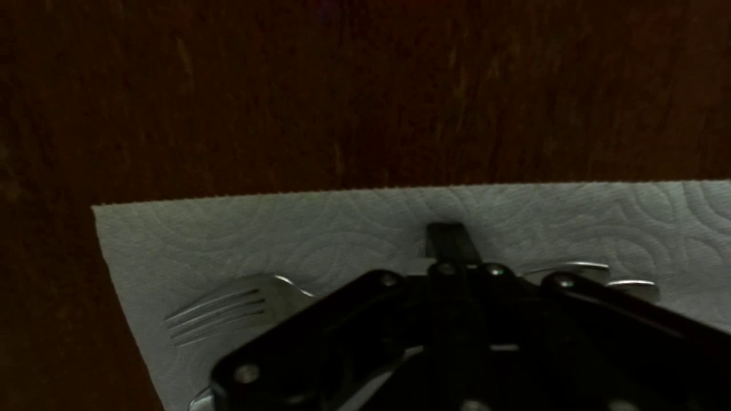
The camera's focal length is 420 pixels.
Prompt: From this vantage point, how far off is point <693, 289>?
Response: Depth: 17 cm.

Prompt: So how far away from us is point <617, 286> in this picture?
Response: The camera is 17 cm from point <617, 286>.

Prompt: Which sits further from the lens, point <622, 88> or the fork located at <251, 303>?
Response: The fork located at <251, 303> lies farther out.

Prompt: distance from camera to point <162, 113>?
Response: It's about 15 cm away.

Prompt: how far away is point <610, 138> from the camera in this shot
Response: Maybe 15 cm.

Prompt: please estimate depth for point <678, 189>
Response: Roughly 16 cm.

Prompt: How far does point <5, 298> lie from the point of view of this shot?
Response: Point <5, 298> sits about 18 cm away.

